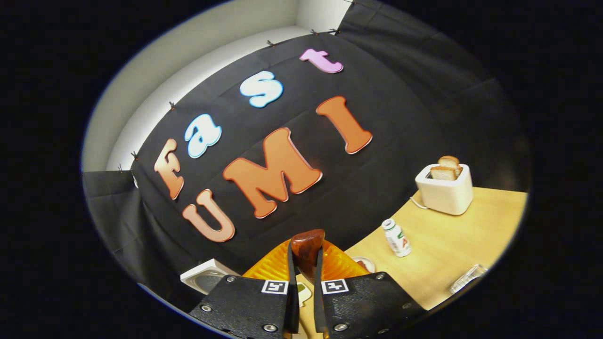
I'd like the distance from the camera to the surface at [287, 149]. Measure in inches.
23.9 in.
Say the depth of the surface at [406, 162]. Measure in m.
0.628 m.
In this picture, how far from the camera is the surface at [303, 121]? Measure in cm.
60.5 cm.
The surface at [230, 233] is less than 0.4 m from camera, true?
No.
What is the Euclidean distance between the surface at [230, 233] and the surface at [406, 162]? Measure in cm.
99.0 cm.
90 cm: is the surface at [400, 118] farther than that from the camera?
No.
